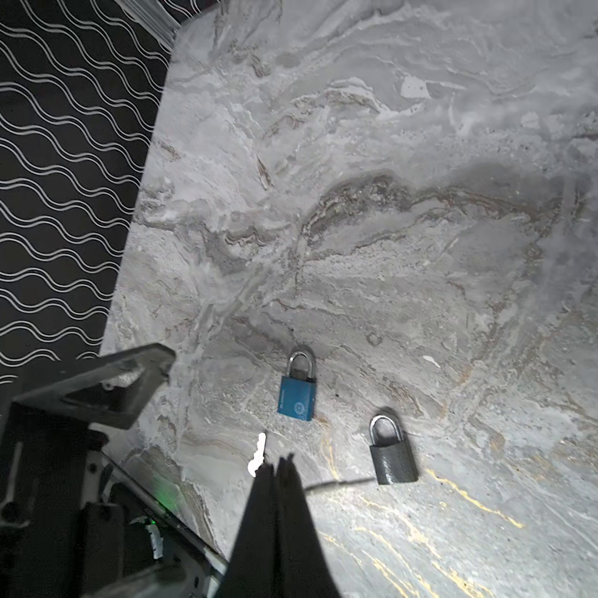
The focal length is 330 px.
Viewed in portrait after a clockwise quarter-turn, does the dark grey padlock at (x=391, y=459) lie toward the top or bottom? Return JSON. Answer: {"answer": "bottom"}
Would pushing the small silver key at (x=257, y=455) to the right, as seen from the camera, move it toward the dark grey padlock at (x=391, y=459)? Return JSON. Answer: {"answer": "yes"}
